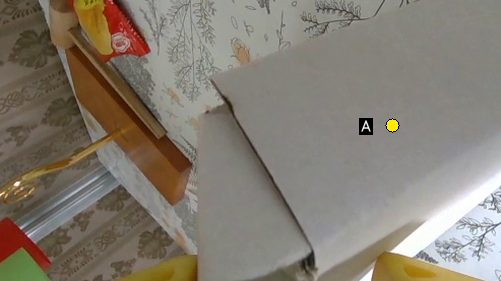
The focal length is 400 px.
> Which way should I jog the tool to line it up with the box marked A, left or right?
Easy: right.
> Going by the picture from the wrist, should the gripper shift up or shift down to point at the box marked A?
Head up to aim at the box marked A.
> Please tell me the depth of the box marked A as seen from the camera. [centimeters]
The camera is 7.7 cm from the box marked A.
